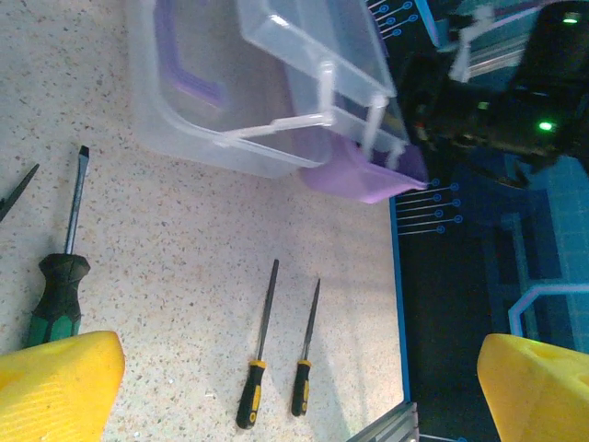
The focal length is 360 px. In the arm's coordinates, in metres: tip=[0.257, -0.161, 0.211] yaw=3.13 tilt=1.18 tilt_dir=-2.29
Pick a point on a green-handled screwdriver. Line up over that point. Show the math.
Green-handled screwdriver: at (56, 315)
Where the gripper would land: left of the picture
Gap right in the picture ≈ 0.017 m
Gap up in the picture ≈ 0.013 m
Picture right, in the arm's axes = (cos(yaw), sin(yaw)) = (cos(3.13), sin(3.13)) = (-1.000, 0.012)
Picture up, in the arm's axes = (-sin(yaw), cos(yaw)) = (-0.012, -1.000)
Move = gap right × picture right + gap up × picture up = 0.017 × (-1.000, 0.012) + 0.013 × (-0.012, -1.000) = (-0.017, -0.013) m
Target = tip + move = (0.257, -0.161) + (-0.017, -0.013) = (0.240, -0.174) m
Distance to move = √((-0.017)² + (-0.013)²) = 0.021 m
Lined up before the move (within 0.02 m)? 0.021 ≥ 0.02, so no
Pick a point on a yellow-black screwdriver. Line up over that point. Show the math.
Yellow-black screwdriver: at (301, 381)
Where the gripper would land: left of the picture
Gap right in the picture ≈ 0.297 m
Gap up in the picture ≈ -0.048 m
Picture right, in the arm's axes = (cos(yaw), sin(yaw)) = (cos(3.13), sin(3.13)) = (-1.000, 0.012)
Picture up, in the arm's axes = (-sin(yaw), cos(yaw)) = (-0.012, -1.000)
Move = gap right × picture right + gap up × picture up = 0.297 × (-1.000, 0.012) + (-0.048) × (-0.012, -1.000) = (-0.296, 0.052) m
Target = tip + move = (0.257, -0.161) + (-0.296, 0.052) = (-0.039, -0.109) m
Distance to move = √((-0.296)² + 0.052²) = 0.301 m
Lined up before the move (within 0.02 m)? 0.301 ≥ 0.02, so no
